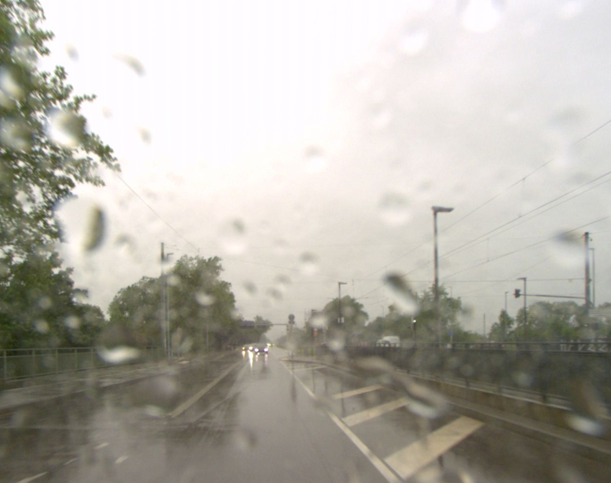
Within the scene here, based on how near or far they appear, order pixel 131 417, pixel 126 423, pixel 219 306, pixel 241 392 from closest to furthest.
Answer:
pixel 126 423 < pixel 131 417 < pixel 241 392 < pixel 219 306

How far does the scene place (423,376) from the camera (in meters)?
13.2

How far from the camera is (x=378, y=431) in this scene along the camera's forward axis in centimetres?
805

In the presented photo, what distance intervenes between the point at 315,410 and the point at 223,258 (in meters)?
50.4

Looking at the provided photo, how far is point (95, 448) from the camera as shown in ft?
22.7

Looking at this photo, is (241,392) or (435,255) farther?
(241,392)

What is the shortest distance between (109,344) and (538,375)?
101 ft

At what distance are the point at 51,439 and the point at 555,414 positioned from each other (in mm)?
8568

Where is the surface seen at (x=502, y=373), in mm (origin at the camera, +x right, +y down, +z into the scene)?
(3667, 2521, 8955)

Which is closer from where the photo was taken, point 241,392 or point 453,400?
point 453,400

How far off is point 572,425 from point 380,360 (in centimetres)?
1145

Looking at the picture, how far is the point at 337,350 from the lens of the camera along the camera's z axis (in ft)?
94.7

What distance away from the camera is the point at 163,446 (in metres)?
7.04

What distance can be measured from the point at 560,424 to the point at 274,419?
5208 millimetres

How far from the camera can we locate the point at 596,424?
630 cm

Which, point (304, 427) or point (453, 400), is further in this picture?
point (453, 400)

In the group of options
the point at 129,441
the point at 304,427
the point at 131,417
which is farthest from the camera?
the point at 131,417

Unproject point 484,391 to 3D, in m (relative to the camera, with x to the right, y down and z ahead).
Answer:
(3.67, 3.12, 9.69)

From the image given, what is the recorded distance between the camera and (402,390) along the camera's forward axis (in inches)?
515

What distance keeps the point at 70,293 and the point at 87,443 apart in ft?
101

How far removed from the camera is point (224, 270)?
2356 inches

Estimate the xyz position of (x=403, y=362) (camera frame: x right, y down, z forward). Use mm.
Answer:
(3101, 3931, 15033)

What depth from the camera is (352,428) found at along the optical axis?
8401 mm
